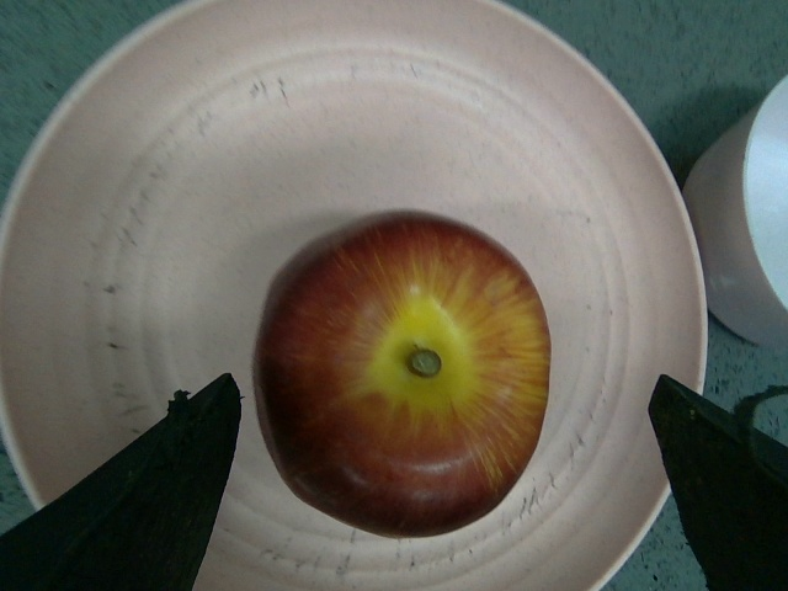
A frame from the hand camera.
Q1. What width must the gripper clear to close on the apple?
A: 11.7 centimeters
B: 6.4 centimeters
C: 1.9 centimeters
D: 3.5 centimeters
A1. B

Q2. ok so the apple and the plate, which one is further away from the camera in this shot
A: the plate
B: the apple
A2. A

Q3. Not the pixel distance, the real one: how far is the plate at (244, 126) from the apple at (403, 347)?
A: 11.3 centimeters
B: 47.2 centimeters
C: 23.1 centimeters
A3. A

